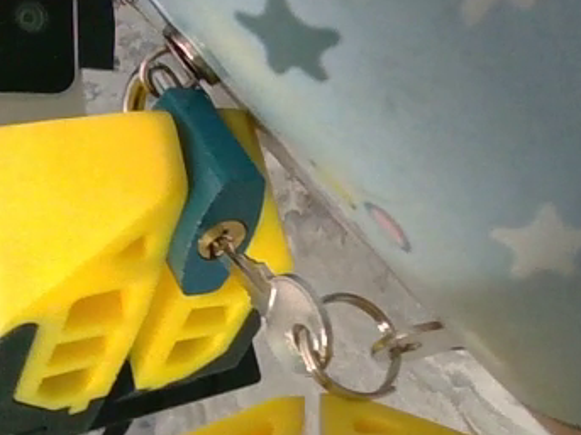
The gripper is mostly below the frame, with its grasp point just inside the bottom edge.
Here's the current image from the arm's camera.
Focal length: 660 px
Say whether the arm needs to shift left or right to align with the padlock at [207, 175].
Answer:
left
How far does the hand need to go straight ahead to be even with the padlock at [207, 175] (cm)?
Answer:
1.7 cm
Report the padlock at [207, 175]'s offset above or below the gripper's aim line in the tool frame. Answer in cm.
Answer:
up by 3.1 cm
